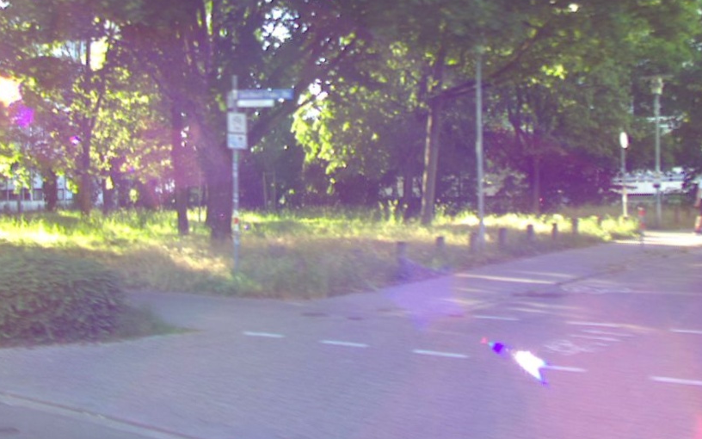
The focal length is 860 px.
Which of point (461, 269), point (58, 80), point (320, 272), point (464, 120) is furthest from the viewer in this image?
point (464, 120)

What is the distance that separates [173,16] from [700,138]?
3432 centimetres

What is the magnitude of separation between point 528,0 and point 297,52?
14.6 ft

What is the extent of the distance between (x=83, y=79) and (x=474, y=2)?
9542 mm

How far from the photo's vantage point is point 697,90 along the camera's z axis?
3873 cm

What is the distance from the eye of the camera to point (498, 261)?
1667 centimetres

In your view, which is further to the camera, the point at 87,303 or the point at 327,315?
the point at 327,315

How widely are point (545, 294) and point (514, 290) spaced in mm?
405

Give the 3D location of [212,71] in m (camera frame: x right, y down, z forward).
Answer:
(-2.80, -2.89, 17.05)

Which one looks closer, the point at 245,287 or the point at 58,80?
the point at 245,287

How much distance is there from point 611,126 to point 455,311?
21.8m

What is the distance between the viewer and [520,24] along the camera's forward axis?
50.0ft

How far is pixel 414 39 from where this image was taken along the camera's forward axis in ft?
46.9

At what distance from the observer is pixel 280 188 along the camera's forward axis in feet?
151

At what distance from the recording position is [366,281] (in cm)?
1277

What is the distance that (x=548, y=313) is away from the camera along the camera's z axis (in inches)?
411

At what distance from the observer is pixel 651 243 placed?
21145mm

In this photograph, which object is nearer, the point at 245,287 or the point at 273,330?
the point at 273,330

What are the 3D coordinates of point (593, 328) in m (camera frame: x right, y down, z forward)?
(2.37, 1.06, 9.34)

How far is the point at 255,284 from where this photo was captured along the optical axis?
12.5 metres

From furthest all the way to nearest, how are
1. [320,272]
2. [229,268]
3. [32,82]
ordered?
[32,82], [229,268], [320,272]

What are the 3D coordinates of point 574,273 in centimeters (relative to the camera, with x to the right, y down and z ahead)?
(345, 82, 1466)

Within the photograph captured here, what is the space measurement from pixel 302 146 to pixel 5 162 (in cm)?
1417
